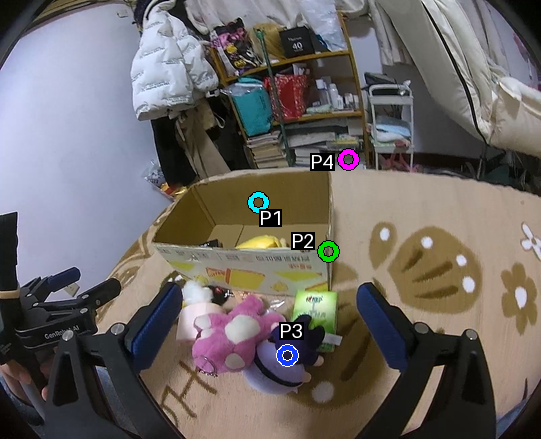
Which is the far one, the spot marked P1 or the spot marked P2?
the spot marked P1

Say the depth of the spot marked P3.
approximately 179 mm

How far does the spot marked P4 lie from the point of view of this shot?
approximately 1071 mm

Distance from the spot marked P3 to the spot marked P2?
approximately 112 mm

